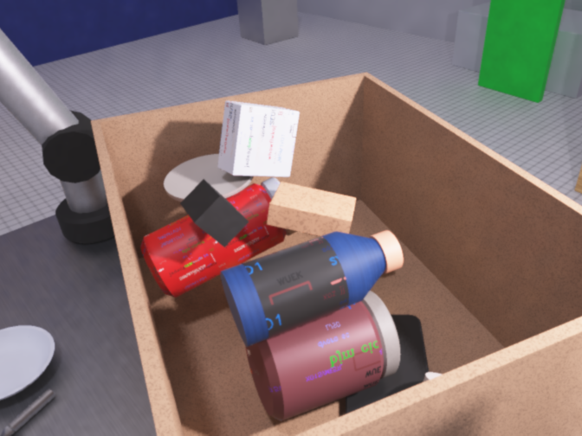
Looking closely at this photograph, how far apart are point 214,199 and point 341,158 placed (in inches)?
10.38

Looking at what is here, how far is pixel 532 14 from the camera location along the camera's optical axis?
228.9 cm

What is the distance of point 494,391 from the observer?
0.256 metres

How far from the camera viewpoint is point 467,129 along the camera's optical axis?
87.93 inches

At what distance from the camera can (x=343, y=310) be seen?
1.293 feet

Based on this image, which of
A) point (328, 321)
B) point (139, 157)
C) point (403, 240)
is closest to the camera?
point (328, 321)

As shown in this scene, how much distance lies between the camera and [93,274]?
590 mm

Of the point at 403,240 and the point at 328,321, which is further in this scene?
the point at 403,240

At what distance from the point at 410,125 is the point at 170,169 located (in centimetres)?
25.4

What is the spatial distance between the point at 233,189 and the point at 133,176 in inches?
5.11

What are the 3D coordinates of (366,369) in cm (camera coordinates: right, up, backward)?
(5.6, -11.3, -38.5)

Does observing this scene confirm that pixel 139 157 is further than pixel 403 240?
No

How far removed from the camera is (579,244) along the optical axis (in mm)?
352

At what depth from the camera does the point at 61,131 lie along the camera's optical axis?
567 millimetres

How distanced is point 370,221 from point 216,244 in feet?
0.791

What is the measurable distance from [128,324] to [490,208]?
35.8cm

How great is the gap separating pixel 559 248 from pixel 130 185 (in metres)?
0.410

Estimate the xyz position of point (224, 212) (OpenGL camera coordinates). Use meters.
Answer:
(-0.052, 0.004, -0.414)

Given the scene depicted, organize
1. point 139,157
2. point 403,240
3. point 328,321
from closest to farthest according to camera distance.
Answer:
point 328,321 → point 139,157 → point 403,240

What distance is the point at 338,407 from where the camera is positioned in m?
0.425

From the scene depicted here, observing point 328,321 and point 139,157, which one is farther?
point 139,157

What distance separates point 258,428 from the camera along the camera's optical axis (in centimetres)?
41.5

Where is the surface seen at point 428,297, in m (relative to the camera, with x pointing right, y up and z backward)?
(0.140, -0.081, -0.525)
